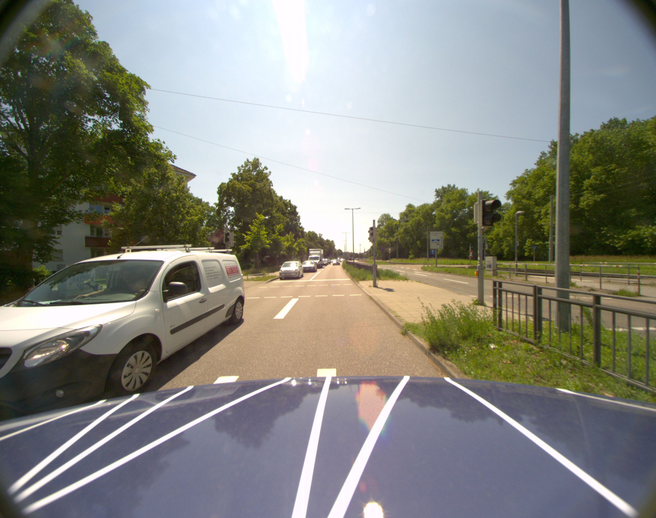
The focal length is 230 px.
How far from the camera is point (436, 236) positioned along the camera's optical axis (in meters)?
27.0

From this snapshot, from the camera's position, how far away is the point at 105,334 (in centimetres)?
240

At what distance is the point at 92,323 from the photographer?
8.34 feet

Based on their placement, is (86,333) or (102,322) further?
(102,322)

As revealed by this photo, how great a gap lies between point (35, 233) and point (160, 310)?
1188 cm

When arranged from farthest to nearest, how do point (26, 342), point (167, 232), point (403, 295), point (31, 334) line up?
point (167, 232) > point (403, 295) > point (31, 334) > point (26, 342)

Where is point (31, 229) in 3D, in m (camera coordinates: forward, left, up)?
(9.48, 12.26, 1.33)

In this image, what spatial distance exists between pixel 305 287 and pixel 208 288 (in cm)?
921

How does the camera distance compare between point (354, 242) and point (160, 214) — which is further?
point (354, 242)

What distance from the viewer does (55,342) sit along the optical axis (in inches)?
85.4

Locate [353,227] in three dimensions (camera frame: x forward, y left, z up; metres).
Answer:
(33.50, -3.56, 5.03)

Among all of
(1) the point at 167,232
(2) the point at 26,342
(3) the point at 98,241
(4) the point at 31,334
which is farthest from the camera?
(3) the point at 98,241

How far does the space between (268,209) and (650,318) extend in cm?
3924

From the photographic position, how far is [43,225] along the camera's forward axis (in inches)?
393

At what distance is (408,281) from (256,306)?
9.62 meters

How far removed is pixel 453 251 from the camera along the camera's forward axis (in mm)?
73166

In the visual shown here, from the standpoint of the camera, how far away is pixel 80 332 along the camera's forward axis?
2.35 meters

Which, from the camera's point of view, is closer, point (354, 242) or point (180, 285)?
point (180, 285)

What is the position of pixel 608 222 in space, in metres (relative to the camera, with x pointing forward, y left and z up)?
(35.92, -43.47, 6.02)

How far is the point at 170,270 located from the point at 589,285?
17.8 m

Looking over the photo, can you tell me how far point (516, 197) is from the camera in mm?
47860

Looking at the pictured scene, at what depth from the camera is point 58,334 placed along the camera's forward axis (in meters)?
2.30

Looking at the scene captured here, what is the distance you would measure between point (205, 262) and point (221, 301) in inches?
33.8
